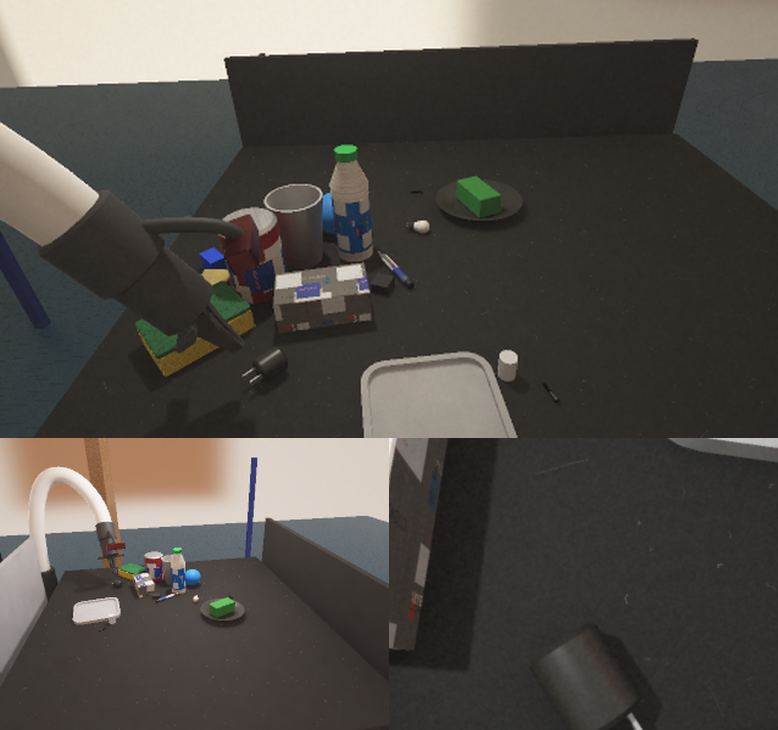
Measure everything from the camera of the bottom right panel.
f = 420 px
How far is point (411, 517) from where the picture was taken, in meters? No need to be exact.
approximately 0.13 meters
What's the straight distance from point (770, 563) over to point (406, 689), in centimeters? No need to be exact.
approximately 14 centimeters
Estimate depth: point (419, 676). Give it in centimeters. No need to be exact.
approximately 15 centimeters
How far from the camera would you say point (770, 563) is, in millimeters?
approximately 165 millimeters
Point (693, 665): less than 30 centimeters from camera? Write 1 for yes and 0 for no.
1
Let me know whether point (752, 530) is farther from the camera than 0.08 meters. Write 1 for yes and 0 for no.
1
